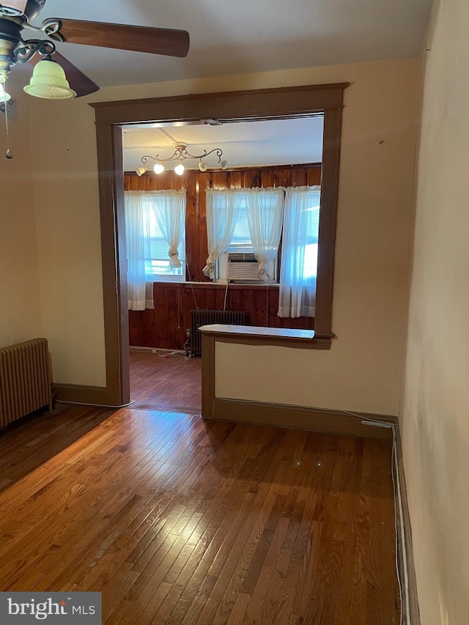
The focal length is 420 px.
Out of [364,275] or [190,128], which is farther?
[190,128]

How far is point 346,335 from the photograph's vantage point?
3123 millimetres

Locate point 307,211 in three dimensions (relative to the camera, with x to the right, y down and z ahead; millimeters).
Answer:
(955, -1325, 5539)

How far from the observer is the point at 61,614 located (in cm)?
164

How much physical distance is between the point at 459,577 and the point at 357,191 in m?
2.50

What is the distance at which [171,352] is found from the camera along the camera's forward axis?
6.02 m

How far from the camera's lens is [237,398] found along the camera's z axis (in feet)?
11.2

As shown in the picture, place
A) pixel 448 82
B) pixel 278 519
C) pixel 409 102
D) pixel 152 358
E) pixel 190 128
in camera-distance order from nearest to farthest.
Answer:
pixel 448 82 → pixel 278 519 → pixel 409 102 → pixel 190 128 → pixel 152 358

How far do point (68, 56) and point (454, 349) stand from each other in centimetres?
297

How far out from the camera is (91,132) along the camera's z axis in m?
3.43

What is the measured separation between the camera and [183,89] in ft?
10.5

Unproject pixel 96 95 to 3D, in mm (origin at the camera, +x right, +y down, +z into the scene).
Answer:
(-1100, -1727, 3367)

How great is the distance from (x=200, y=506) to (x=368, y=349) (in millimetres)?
1611

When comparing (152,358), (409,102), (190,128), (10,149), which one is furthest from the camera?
(152,358)

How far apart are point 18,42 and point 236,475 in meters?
2.45

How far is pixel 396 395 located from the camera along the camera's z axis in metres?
3.05

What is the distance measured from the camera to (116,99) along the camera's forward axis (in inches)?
131

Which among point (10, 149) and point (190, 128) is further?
point (190, 128)

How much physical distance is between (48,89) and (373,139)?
6.78 feet

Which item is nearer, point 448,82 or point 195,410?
point 448,82

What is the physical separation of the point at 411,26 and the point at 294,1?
2.34 ft

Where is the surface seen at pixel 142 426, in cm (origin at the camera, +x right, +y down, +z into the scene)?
(-73, 90, 336)

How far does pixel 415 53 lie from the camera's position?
2658 millimetres
